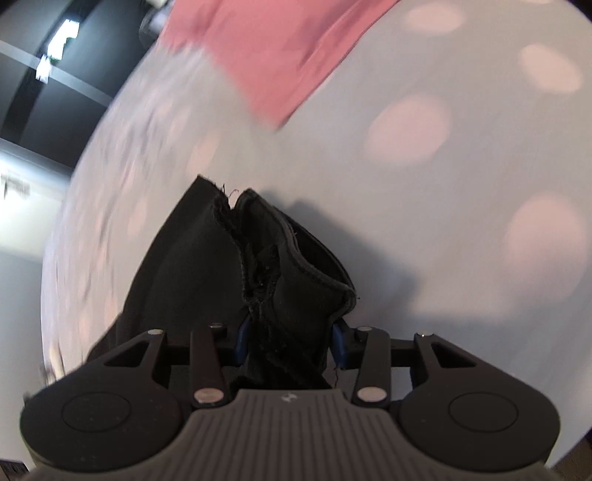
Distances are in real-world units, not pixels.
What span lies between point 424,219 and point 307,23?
0.916ft

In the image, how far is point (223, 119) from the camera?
14.36 inches

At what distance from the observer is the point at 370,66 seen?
0.244 meters

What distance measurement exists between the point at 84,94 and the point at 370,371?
2.549 m

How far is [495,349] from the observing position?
13.7 centimetres

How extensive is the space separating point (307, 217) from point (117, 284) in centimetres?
38.8

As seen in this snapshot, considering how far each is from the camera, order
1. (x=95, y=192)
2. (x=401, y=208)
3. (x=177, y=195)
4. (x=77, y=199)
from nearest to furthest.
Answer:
(x=401, y=208)
(x=177, y=195)
(x=95, y=192)
(x=77, y=199)

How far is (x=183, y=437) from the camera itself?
40 mm

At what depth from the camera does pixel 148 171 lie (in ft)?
1.523

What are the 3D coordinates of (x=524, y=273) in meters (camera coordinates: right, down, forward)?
(0.156, 0.016, 0.137)

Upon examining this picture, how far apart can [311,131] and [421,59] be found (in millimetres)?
146

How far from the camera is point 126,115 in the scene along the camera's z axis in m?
0.733

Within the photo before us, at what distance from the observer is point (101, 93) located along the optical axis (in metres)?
1.579

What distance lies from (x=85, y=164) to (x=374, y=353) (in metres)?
1.368

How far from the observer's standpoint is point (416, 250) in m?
0.185

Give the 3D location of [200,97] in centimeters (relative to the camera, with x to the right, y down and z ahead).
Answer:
(-16.7, -27.8, 43.5)

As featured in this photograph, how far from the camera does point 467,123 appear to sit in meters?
0.178

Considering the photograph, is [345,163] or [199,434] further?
[345,163]

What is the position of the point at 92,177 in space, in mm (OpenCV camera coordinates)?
(-705, -255, 776)

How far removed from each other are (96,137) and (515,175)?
145.5 cm

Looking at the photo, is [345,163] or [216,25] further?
[216,25]

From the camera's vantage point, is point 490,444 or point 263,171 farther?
point 263,171

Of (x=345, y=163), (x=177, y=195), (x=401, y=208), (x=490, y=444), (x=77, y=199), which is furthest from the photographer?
(x=77, y=199)
